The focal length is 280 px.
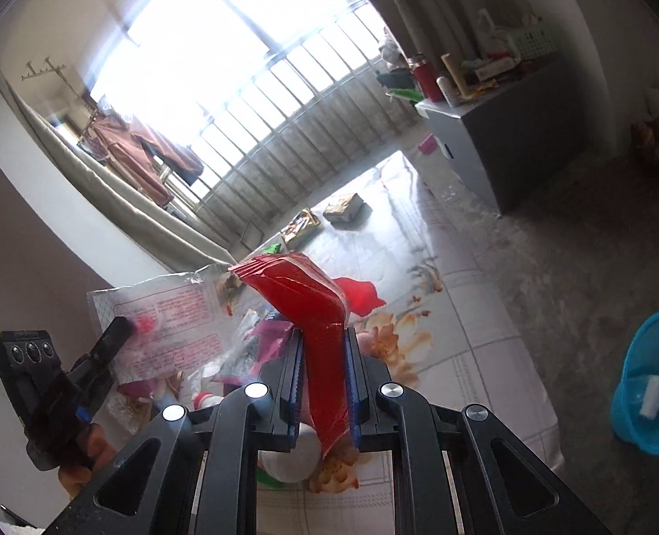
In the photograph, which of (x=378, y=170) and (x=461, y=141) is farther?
(x=461, y=141)

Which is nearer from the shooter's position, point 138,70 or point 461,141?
point 461,141

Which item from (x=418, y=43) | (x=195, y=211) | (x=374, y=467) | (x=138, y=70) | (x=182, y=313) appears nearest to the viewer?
(x=374, y=467)

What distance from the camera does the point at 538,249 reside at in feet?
2.120

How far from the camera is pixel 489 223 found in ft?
2.750

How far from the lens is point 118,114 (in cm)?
124.0

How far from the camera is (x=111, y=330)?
159 mm

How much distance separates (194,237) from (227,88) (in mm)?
1133

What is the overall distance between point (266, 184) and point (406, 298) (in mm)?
2080

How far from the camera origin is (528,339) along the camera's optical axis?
1.765ft

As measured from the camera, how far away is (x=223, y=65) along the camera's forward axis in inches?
57.85

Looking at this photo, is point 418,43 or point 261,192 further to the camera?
point 261,192

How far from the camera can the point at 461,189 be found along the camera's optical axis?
1039 millimetres

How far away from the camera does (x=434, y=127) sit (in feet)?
2.862

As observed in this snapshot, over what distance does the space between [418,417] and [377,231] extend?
35.7 cm

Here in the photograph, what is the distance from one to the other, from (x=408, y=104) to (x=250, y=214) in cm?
158.7

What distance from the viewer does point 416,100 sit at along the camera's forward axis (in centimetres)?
105.6

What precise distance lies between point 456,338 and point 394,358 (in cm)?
6.3

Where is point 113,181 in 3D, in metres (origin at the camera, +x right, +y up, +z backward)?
(-1.178, 0.476, -1.109)

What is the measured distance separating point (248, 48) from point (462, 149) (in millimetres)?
1646

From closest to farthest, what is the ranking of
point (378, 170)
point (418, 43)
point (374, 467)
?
point (374, 467), point (378, 170), point (418, 43)

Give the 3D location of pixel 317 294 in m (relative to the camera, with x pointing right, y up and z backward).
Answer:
(-0.005, -0.010, -0.108)

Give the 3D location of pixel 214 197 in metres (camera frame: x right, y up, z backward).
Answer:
(-0.984, 0.600, -2.174)
